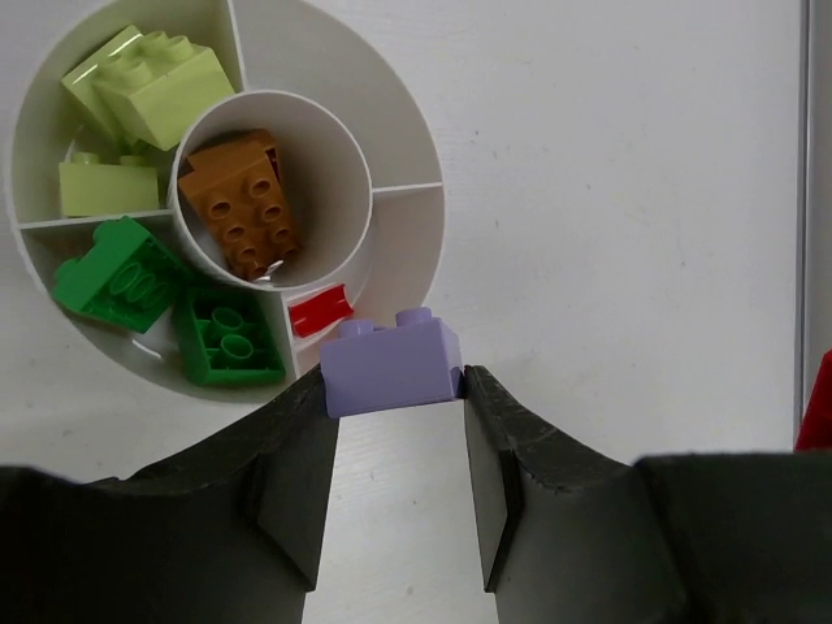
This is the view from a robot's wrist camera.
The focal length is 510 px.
To bring the red lego near (313, 315) and the gripper together by moving only the red lego near (313, 315), which way should it go in the camera view: left or right?

right

If the orange-brown brick near (235, 194) were nudged slightly to the left from the camera's view, would the orange-brown brick near (235, 194) and the purple brick near (377, 369) end up closer together or further apart?

further apart

With the camera turning leftward, would whatever is at the centre of the current view leave the shot later or earlier than the orange-brown brick near (235, 194)?

earlier

From the camera's view, which side of the gripper is the red lego near (313, 315) not on, right or left?

right

If a torch held at the camera lights two identical objects, which ends up lit more strongly, the red lego near (313, 315) or the purple brick near (377, 369)?

the purple brick

